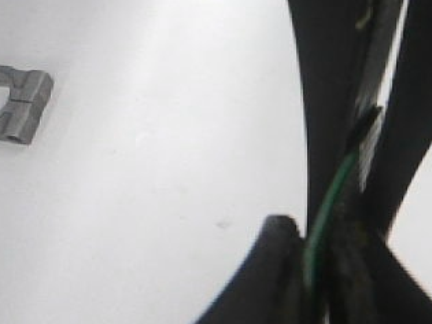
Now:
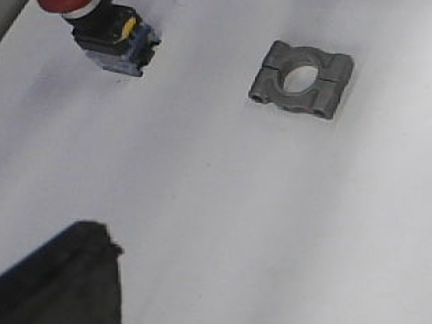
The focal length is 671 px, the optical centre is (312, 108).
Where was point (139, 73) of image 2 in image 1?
out of view
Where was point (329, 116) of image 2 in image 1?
[27, 140]
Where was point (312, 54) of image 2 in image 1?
[2, 73]
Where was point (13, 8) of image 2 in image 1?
out of view
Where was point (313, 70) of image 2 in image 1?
[4, 91]
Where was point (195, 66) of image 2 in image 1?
out of view
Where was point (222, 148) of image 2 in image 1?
out of view
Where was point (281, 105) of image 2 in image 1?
out of view
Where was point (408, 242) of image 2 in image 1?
[120, 267]
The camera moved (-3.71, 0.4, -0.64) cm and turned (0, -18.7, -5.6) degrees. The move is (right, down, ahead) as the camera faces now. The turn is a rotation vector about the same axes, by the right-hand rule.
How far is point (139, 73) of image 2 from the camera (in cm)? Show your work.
Same point in image 1: out of view, so can't triangulate
Estimated depth ≈ 42.8 cm
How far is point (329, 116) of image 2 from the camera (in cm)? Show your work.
Same point in image 1: (27, 140)
Lens distortion: small
With the camera's turn undone = (27, 140) rotated by (0, 18.7, 5.6) degrees = (260, 122)
Disparity in x = 260 - 329 = -69 px
Pixels from centre = 260 - 312 = -52 px
Depth = (focal length · move right - pixels from centre · move ahead) / disparity = (671 · (-3.71) - (-52) · (-0.64)) / (-69) = (-2489.41 - 33.28) / (-69) = -2522.69 / (-69) = 36.6 cm
